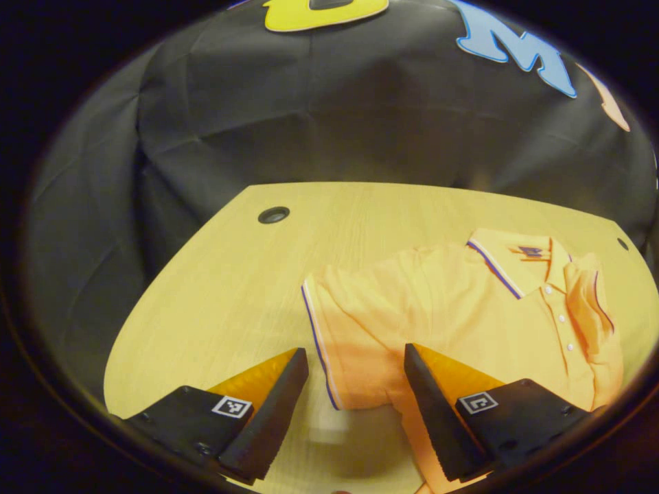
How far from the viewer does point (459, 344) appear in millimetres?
146

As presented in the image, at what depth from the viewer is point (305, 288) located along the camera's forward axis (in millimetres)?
230

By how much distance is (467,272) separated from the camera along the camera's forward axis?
0.722 feet

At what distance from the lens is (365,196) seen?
0.422 meters

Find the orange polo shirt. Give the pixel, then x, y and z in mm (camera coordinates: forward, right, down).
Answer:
(463,309), at (178, 129, 69)

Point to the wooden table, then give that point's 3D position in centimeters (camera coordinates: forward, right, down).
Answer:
(222, 287), at (24.4, -13.2, 5.5)

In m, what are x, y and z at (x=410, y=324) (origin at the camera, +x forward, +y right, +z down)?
(0.176, 0.072, 0.079)

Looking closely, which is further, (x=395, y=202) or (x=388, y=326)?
(x=395, y=202)

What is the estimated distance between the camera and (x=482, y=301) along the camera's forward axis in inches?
7.11

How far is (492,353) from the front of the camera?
12.9 centimetres

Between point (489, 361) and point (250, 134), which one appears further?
point (250, 134)

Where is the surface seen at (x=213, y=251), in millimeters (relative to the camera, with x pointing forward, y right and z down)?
(313, -185, 7)

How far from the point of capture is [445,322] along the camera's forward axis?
16.9 centimetres

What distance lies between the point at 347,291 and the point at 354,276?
2.6 centimetres

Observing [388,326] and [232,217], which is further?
[232,217]

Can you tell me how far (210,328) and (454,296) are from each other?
0.257 meters

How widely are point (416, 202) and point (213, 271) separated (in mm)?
371

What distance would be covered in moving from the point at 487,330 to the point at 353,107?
1.551 ft

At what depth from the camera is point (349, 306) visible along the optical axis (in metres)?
0.204
